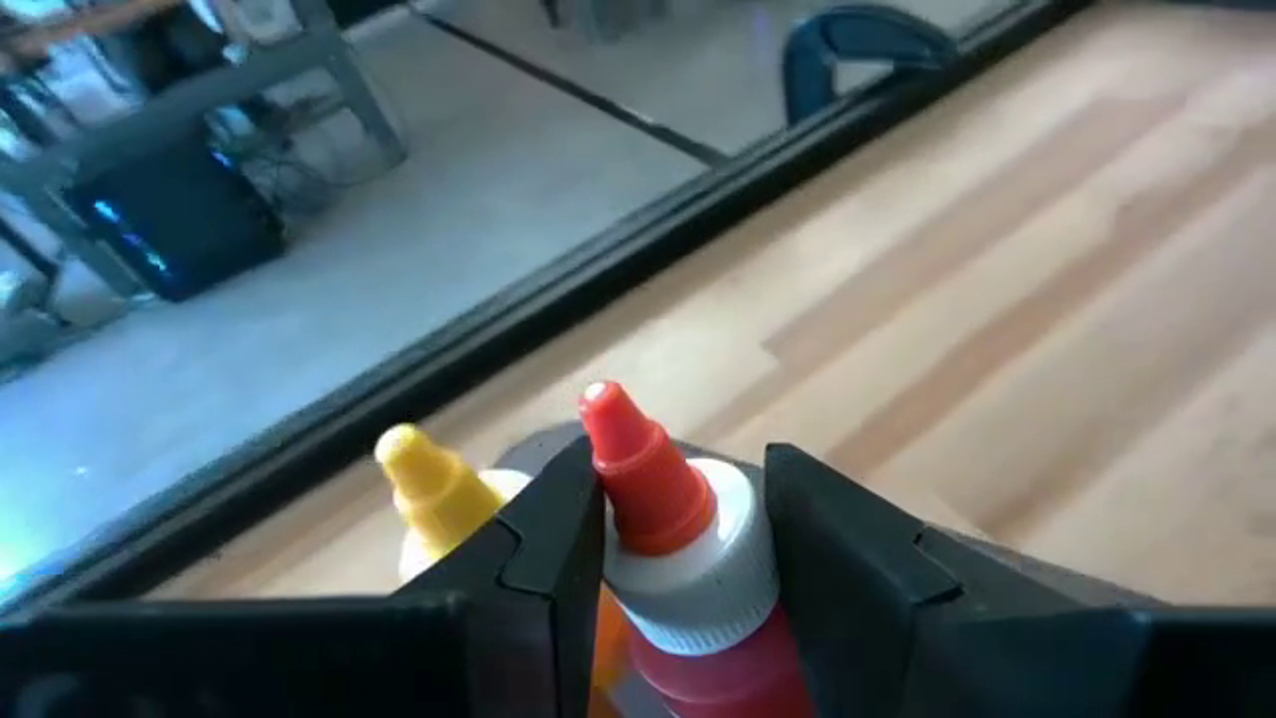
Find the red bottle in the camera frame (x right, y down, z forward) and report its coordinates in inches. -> (0.3, 1.1, 3.5)
